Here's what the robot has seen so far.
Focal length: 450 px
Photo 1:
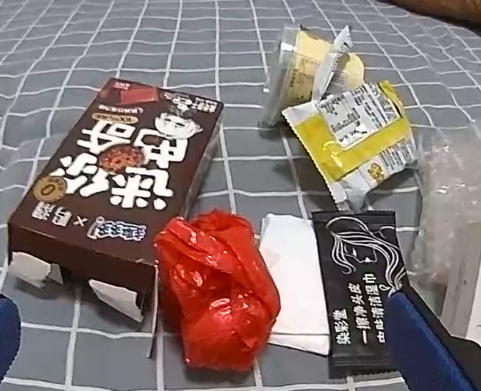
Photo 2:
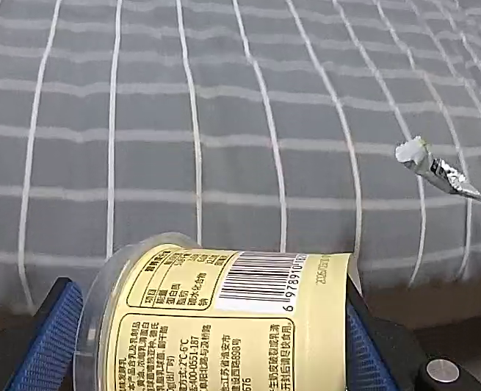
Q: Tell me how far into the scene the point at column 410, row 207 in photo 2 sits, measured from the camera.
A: About 281 mm.
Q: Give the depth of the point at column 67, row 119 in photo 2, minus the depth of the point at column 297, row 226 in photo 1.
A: -46 mm.
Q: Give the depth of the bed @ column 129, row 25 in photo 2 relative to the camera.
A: About 315 mm.
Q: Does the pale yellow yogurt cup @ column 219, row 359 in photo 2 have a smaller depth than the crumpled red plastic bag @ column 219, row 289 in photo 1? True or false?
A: True.
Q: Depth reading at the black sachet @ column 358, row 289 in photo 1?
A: About 257 mm.
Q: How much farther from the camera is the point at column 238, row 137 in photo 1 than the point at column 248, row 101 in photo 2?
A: 81 mm.
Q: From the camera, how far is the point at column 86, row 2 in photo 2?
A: About 321 mm.
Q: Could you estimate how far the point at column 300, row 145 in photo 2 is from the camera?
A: About 274 mm.
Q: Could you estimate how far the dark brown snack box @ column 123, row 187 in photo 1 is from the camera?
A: About 254 mm.
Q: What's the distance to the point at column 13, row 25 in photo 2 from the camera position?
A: About 285 mm.
